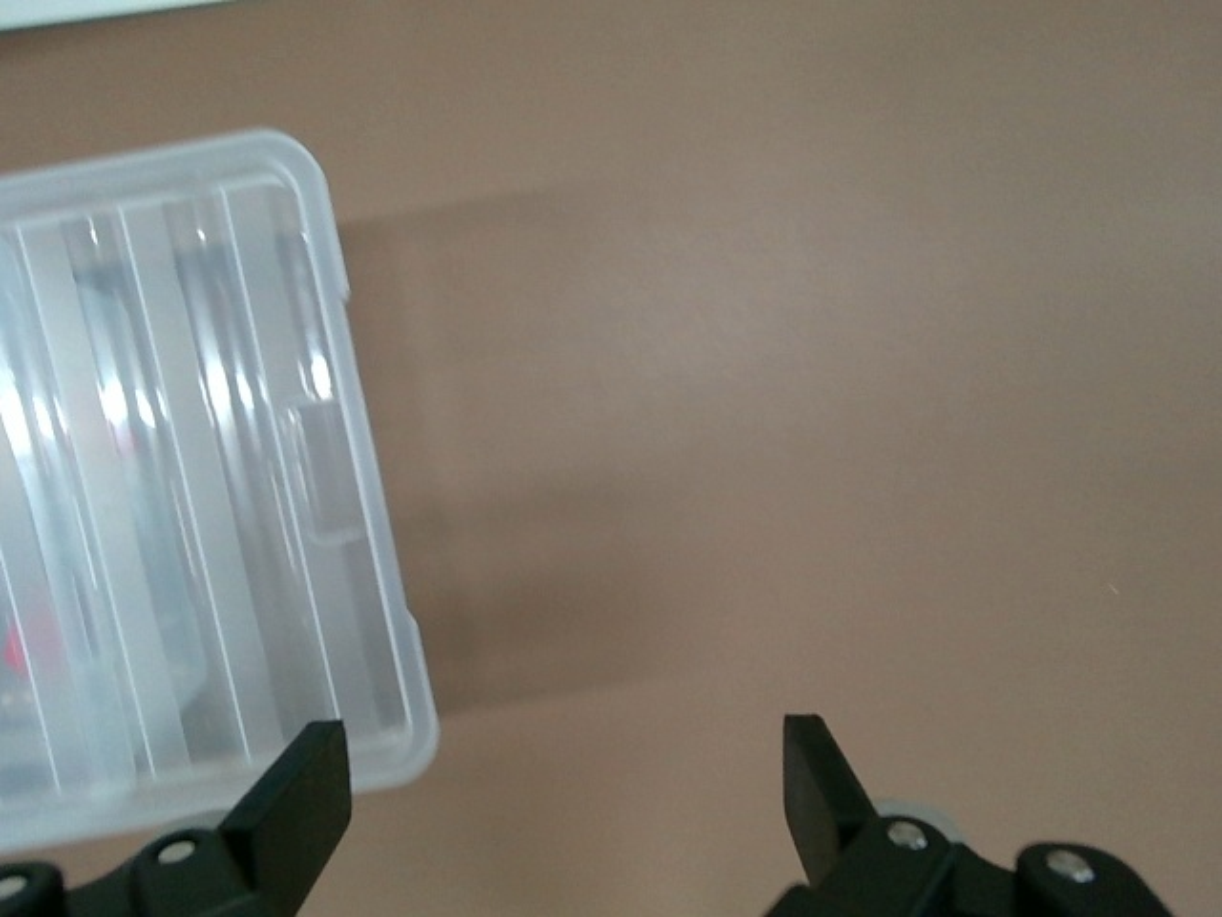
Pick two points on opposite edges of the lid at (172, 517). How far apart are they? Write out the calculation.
Physical span ≈ 40.0 cm
Edges: (111, 159), (222, 806)
Apparent span = √((222 - 111)² + (806 - 159)²) = 656 px
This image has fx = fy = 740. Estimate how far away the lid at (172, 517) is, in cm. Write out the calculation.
Distance = focal length × physical span / apparent span = 740 × 40.0 / 656 = 45.1 cm
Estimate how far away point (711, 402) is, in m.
0.615
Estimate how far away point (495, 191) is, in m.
0.595
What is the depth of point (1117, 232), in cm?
60.1
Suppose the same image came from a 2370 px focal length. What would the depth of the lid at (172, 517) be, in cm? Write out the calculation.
Distance = focal length × physical span / apparent span = 2370 × 40.0 / 656 = 144.5 cm
